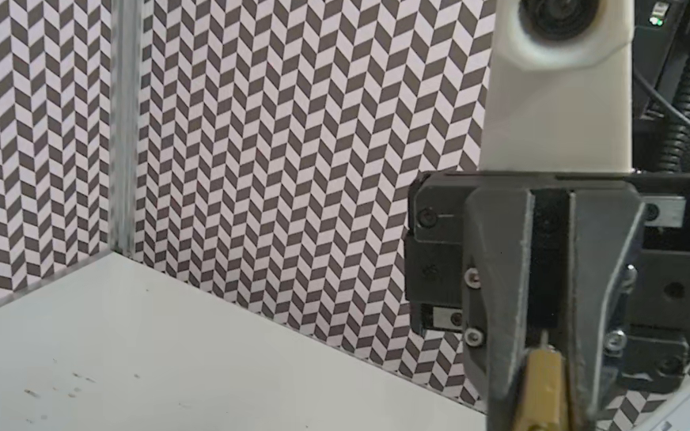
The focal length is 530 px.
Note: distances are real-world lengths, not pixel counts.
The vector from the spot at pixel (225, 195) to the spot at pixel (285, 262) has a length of 142 millimeters.
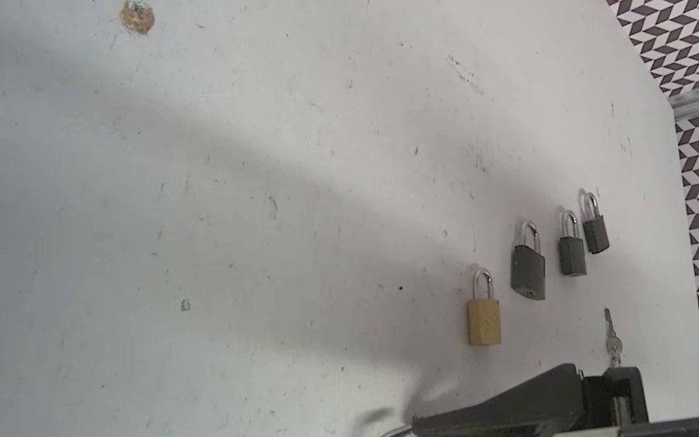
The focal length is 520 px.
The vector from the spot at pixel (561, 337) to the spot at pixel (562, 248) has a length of 64 millimeters.
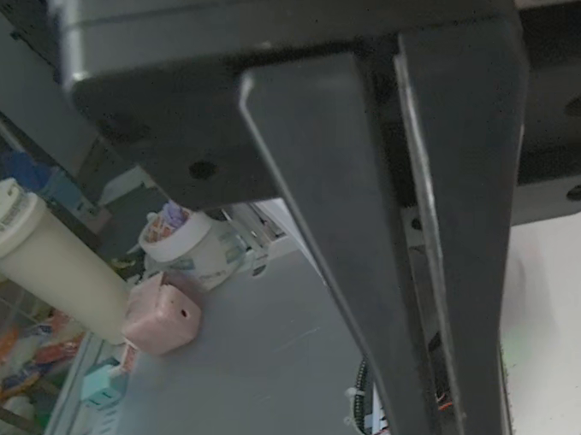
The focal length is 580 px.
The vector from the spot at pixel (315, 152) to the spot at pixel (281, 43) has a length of 16 millimeters.
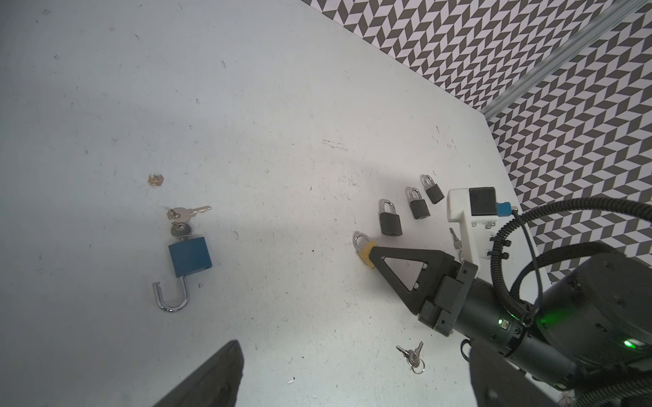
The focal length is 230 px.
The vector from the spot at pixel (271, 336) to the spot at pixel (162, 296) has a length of 88 millimeters.
